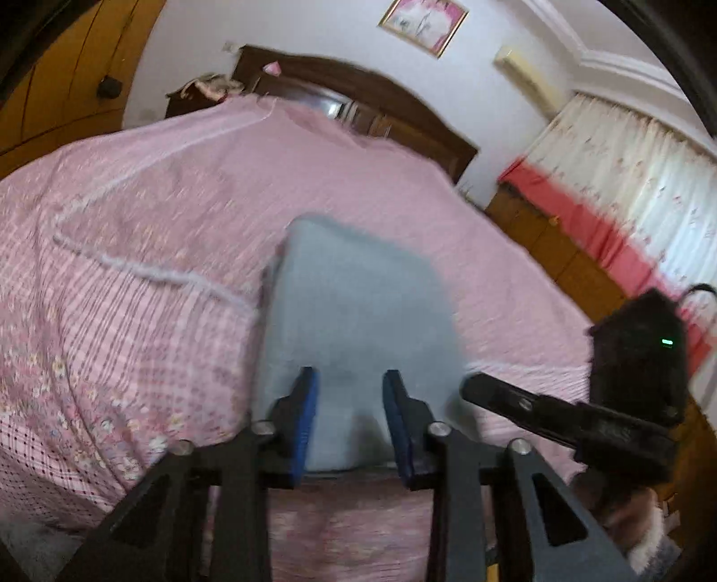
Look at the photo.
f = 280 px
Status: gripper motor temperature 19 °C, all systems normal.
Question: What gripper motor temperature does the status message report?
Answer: The gripper motor temperature is reported as 19 °C.

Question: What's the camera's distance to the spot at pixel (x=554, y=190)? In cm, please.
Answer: 214cm

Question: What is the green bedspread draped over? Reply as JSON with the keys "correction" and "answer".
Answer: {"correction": "The bedspread is pink, not green.", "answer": "a bed"}

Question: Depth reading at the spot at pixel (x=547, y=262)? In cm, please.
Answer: 204cm

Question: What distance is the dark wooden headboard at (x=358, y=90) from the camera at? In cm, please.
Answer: 186cm

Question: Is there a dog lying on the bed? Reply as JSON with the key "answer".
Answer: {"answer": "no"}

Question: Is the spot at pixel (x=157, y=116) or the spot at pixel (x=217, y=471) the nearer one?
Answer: the spot at pixel (x=217, y=471)

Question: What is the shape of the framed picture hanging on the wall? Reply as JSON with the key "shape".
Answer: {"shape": "rectangular"}

